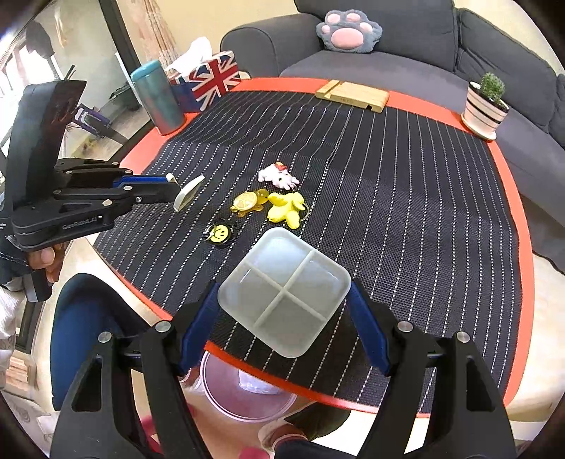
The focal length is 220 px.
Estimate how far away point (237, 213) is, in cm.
23.5
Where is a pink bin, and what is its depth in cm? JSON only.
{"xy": [247, 395], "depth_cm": 44.5}
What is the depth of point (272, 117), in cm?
33.0
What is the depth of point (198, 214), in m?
0.243
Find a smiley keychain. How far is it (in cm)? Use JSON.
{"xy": [220, 233], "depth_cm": 21.0}
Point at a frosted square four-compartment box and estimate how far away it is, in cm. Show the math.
Location: (283, 290)
Edges: (251, 333), (317, 250)
Span in the image = sqrt((317 - 251)**2 + (333 - 250)**2) = 106 px
Physical span ~ 5.7 cm
Depth = focal length * physical span / span in the image = 220 * 5.7 / 106 = 11.8 cm
